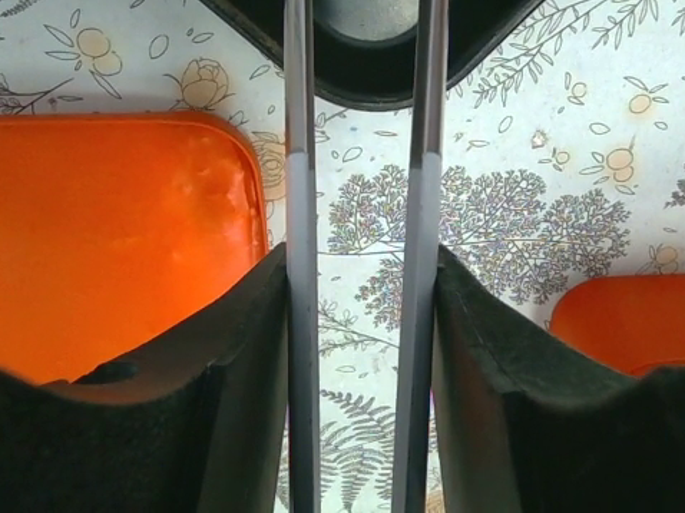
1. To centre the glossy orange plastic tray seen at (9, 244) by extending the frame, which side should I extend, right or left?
left
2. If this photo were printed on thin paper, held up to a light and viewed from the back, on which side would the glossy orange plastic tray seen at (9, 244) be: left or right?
right
